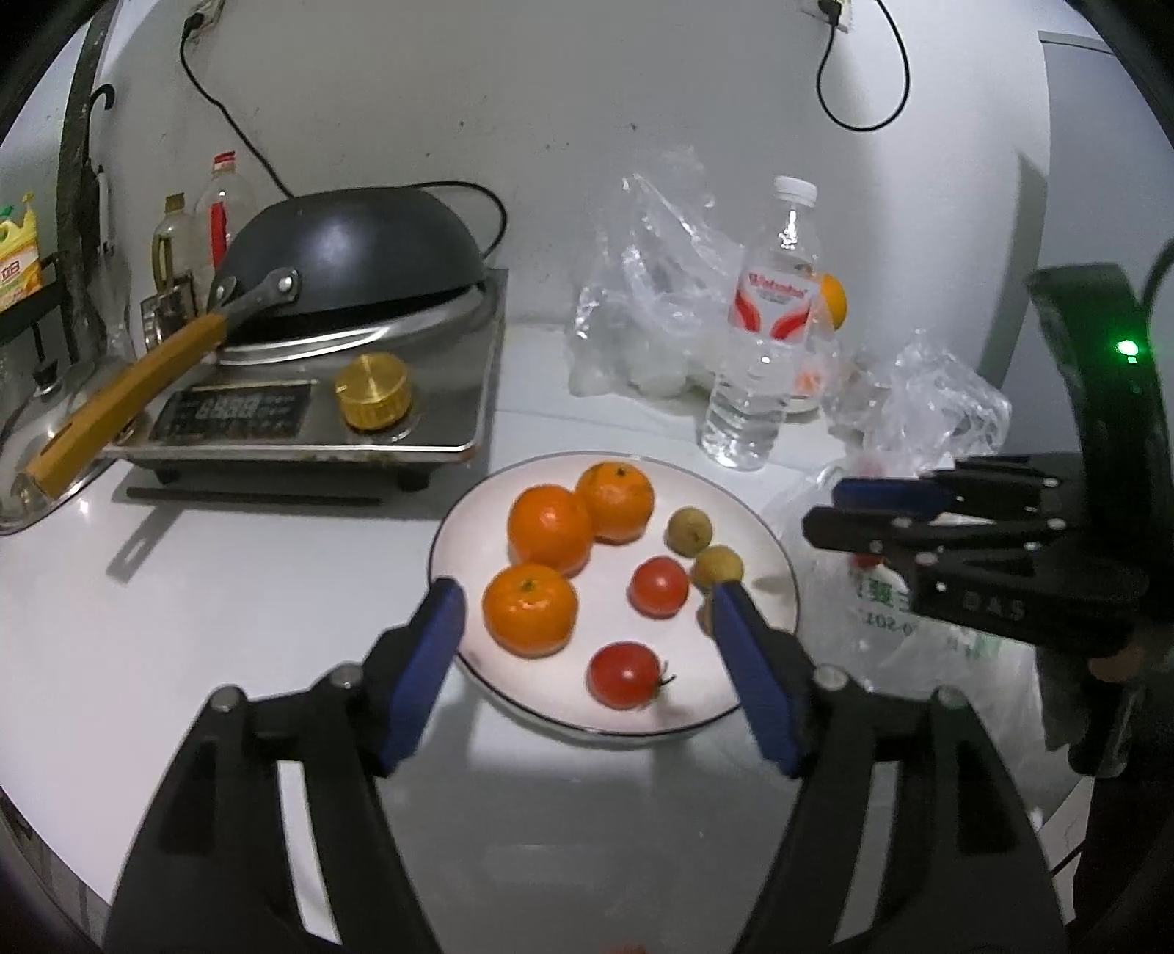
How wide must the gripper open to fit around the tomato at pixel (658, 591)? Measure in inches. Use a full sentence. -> Measured across, the tomato at pixel (658, 591) comes to 1.1 inches.
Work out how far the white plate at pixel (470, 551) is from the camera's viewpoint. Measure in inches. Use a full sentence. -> The distance between the lens and the white plate at pixel (470, 551) is 8.4 inches.
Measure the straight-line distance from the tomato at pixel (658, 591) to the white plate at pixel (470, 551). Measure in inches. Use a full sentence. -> The estimated distance from the white plate at pixel (470, 551) to the tomato at pixel (658, 591) is 3.6 inches.
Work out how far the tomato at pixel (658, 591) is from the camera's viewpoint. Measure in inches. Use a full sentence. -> The tomato at pixel (658, 591) appears at a camera distance of 7.8 inches.
